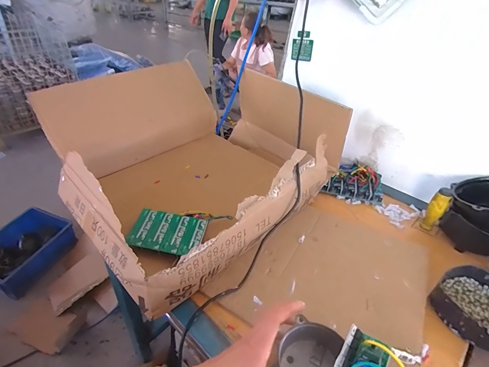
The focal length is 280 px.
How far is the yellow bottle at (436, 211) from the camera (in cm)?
61.1
